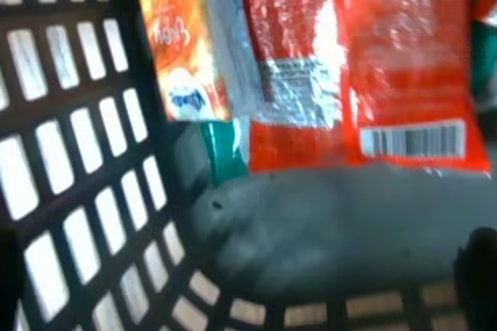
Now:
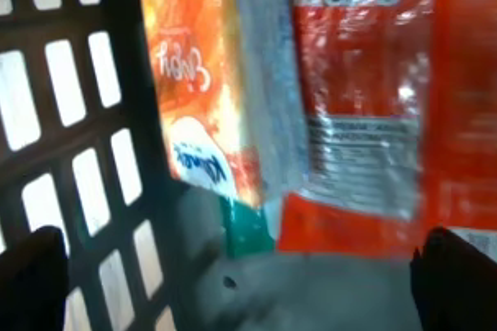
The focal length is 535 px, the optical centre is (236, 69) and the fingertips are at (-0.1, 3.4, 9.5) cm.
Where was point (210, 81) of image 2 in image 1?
[190, 37]
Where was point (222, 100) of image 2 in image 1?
[198, 48]
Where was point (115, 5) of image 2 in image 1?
[118, 1]
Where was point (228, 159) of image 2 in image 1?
[206, 88]
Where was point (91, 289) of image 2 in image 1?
[117, 192]
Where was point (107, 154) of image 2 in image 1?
[121, 104]
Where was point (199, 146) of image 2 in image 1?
[185, 85]
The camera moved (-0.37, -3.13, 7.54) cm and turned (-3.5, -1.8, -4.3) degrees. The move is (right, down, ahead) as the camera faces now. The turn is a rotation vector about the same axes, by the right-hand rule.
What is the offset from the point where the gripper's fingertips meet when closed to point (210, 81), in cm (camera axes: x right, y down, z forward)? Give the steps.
In image 1: (190, 37)
Lens distortion: small
Corrected for the turn = (190, 37) rotated by (3.5, 1.8, 4.3) degrees = (210, 1)
Parallax in y = 1 - 81 = -80 px
Pixels from centre = 1 - 69 = -68 px
Depth = (focal length * move down - pixels from centre * move ahead) / parallax = (535 * (-3.13) - (-68) * 7.54) / (-80) = (-1674.55 - (-512.72)) / (-80) = -1161.83 / (-80) = 14.5 cm
Right of the camera = (x - centre x) * depth / focal length = (210 - 236) * 14.5 / 535 = -0.7 cm
Down from the camera = (y - centre y) * depth / focal length = (81 - 69) * 14.5 / 535 = 0.3 cm
From the fingertips = (right, down, depth) - fingertips = (-0.7, 0.3, 14.5) - (-0.1, 3.4, 9.5) = (-0.6, -3.1, 5.0) cm
Is that point where the fingertips would close? no
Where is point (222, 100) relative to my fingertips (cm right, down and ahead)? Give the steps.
In image 1: (198, 48)
Lens distortion: small
Corrected for the turn = (198, 48) rotated by (3.5, 1.8, 4.3) degrees = (218, 13)
Parallax in y = 13 - 100 = -87 px
Pixels from centre = 13 - 69 = -56 px
Depth = (focal length * move down - pixels from centre * move ahead) / parallax = (535 * (-3.13) - (-56) * 7.54) / (-87) = (-1674.55 - (-422.24)) / (-87) = -1252.31 / (-87) = 14.4 cm
Right of the camera = (x - centre x) * depth / focal length = (222 - 236) * 14.4 / 535 = -0.4 cm
Down from the camera = (y - centre y) * depth / focal length = (100 - 69) * 14.4 / 535 = 0.8 cm
From the fingertips = (right, down, depth) - fingertips = (-0.4, 0.8, 14.4) - (-0.1, 3.4, 9.5) = (-0.3, -2.6, 4.9) cm
Is that point where the fingertips would close? no
